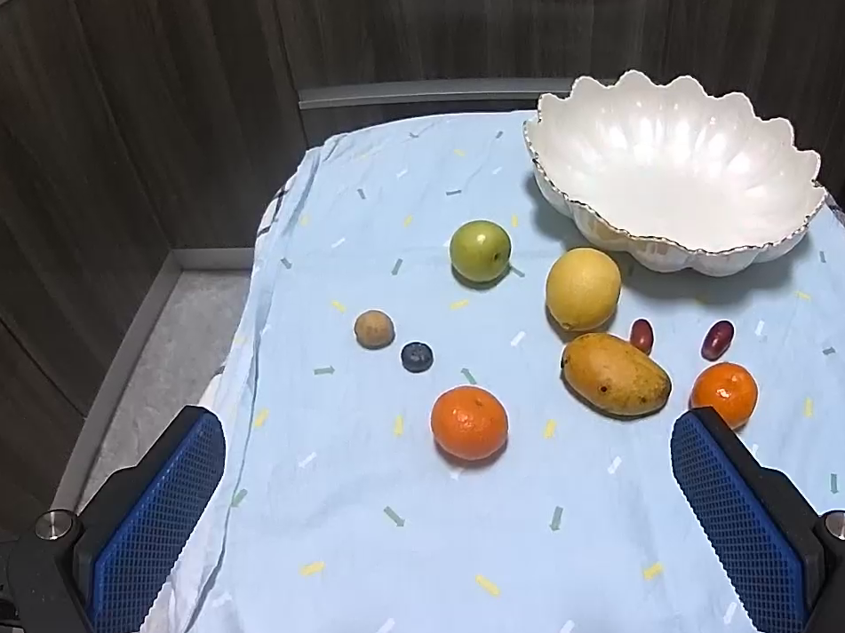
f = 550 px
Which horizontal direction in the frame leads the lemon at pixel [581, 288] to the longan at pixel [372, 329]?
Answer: left
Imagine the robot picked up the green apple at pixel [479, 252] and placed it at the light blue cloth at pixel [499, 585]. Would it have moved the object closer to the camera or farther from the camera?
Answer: closer
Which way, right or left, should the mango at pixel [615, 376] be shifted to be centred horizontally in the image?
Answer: left
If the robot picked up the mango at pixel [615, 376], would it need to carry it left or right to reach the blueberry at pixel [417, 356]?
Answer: left
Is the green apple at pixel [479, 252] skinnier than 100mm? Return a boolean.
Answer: True
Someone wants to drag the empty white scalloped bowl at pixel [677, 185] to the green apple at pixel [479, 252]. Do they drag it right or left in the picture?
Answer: left
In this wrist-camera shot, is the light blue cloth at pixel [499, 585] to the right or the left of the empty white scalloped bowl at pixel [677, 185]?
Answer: left
